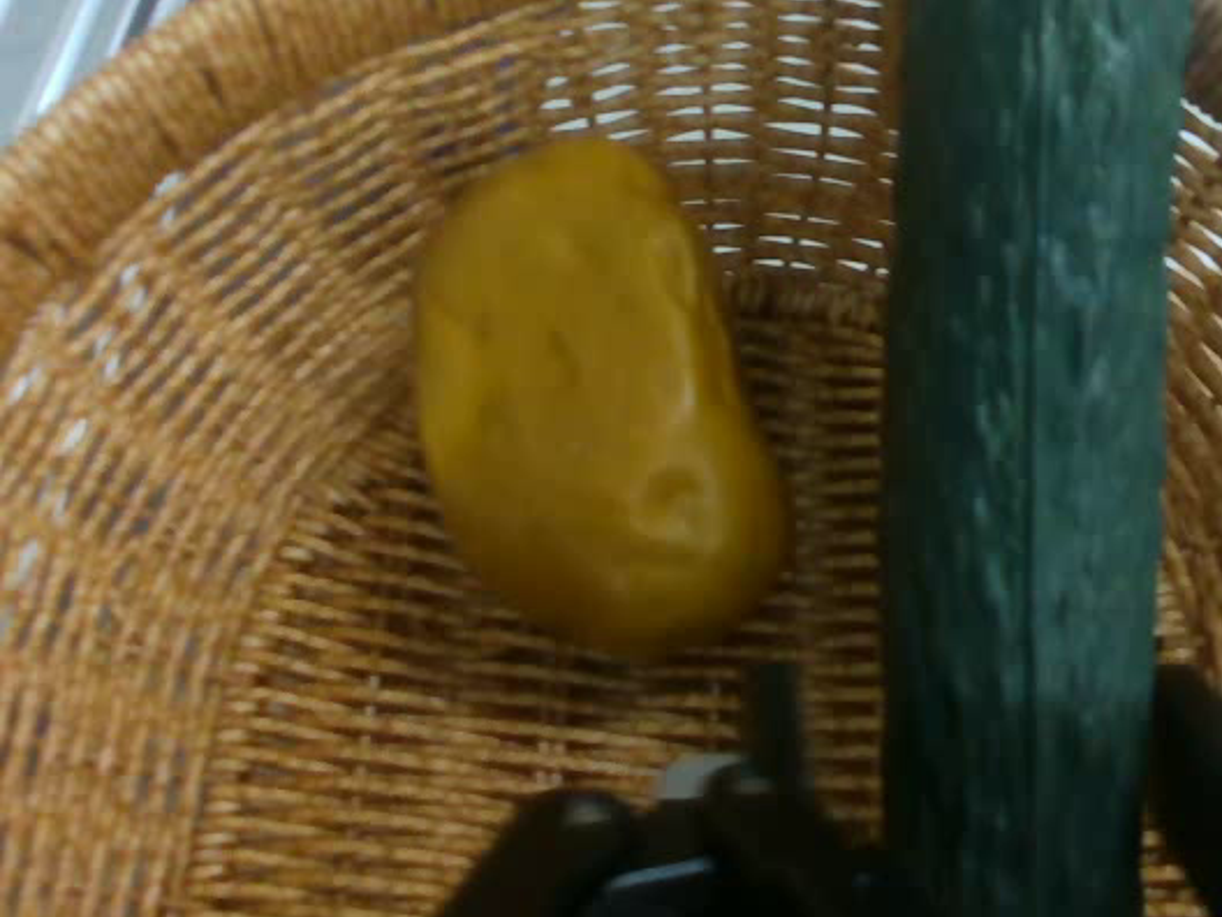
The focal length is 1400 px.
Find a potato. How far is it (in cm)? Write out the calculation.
Position in the image: (593, 399)
Edge pixels: (505, 164), (660, 654)
Size in the image = √((660 − 505)² + (654 − 164)²) = 514 px
Actual size ≈ 9.1 cm
Depth = focal length × actual size / size in the image = 1400 × 9.1 / 514 = 24.8 cm
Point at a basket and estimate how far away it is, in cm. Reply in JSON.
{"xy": [186, 431], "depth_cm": 26.3}
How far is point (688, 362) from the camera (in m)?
0.232
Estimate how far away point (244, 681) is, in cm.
26.5
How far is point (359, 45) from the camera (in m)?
0.250
